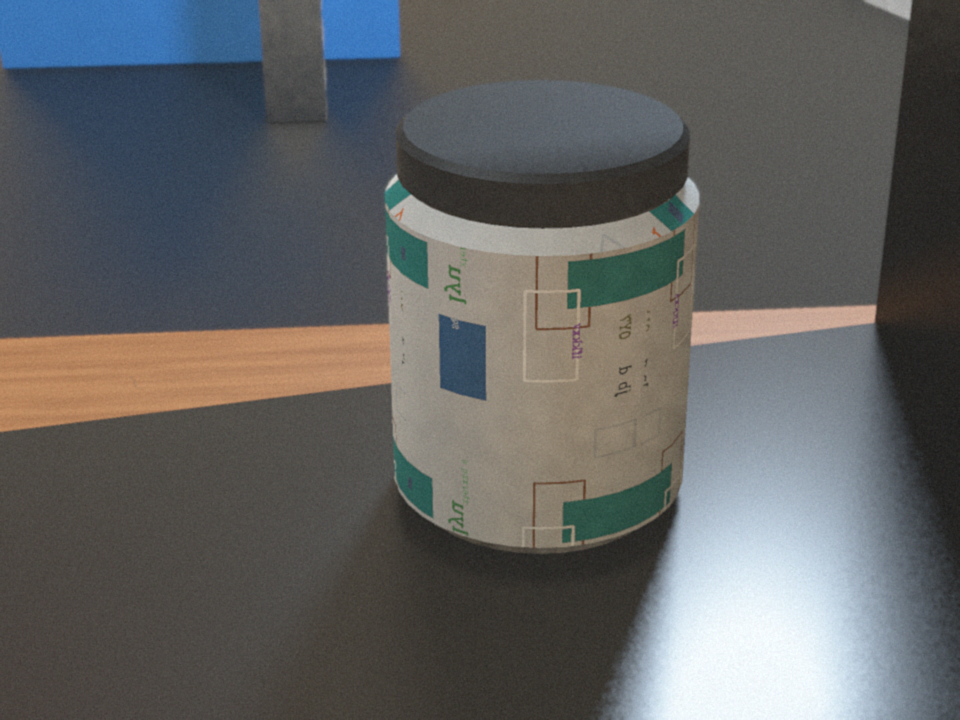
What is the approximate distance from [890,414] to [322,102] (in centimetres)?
264.8

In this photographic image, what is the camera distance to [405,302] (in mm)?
447

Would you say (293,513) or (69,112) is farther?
(69,112)

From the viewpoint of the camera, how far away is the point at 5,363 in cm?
60.2

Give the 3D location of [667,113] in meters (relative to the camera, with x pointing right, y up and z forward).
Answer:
(0.051, 0.068, 0.453)

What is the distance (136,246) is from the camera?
8.541 ft

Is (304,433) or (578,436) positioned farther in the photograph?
(304,433)

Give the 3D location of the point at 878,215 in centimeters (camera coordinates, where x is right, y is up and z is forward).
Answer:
(65.0, 23.6, 270.1)

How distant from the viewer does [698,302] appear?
2410mm

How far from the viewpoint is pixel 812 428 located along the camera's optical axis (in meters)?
0.53

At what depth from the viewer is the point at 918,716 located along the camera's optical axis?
15.86 inches

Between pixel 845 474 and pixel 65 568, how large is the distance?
23.2 centimetres

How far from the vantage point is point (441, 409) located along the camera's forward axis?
0.45 meters

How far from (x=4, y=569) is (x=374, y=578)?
10.3cm

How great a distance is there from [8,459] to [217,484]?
6.9 cm

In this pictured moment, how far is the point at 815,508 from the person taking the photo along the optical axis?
1.595 ft

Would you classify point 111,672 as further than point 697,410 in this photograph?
No

